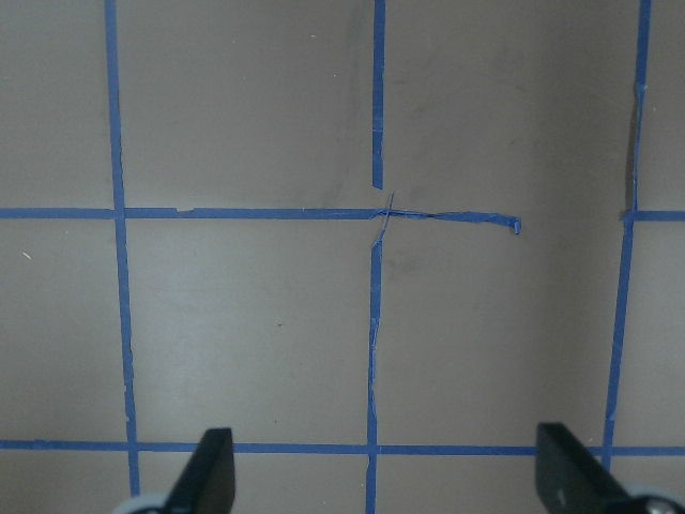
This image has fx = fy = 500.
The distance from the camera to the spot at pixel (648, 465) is 19.5 inches.
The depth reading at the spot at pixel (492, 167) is 17.9 inches.
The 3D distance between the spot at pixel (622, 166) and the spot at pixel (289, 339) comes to 13.7 inches.
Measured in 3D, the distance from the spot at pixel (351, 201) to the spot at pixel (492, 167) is 5.2 inches.
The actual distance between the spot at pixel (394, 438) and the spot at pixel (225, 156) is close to 12.5 inches.
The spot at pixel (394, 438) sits 19.5 inches from the camera.
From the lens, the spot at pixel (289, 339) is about 19.0 inches away.
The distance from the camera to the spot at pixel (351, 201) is 18.2 inches.
